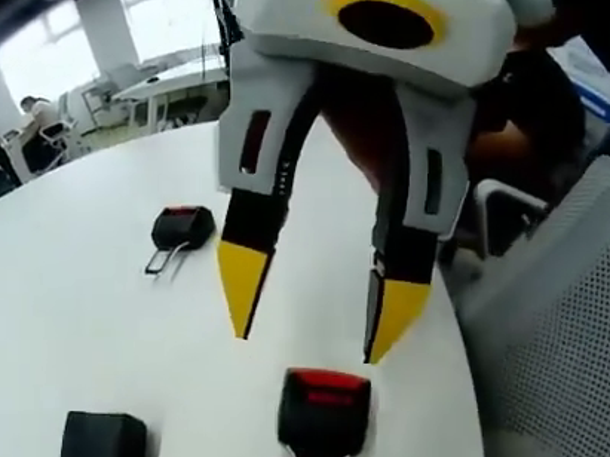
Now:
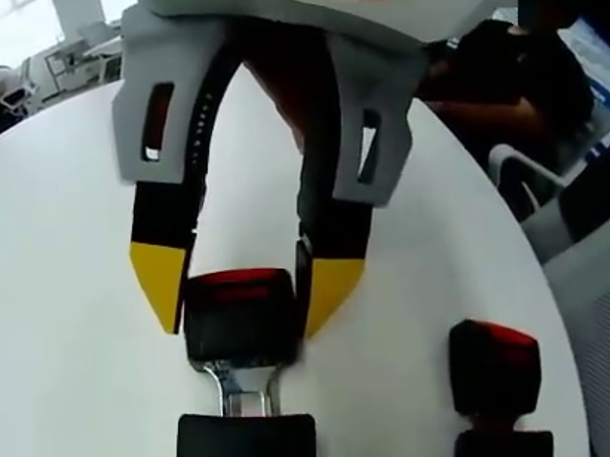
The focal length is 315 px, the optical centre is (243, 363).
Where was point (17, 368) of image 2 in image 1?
[11, 384]
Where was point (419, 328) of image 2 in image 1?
[263, 373]
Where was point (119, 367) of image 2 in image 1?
[65, 389]
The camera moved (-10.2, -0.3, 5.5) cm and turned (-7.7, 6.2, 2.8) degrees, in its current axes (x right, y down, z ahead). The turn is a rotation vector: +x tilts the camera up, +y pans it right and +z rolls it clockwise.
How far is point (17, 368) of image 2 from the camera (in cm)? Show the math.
In image 1: (11, 384)
Lens distortion: too large to triangulate
Depth ≈ 15.8 cm
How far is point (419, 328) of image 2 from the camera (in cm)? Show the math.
In image 1: (263, 373)
Lens distortion: too large to triangulate
Depth ≈ 14.7 cm
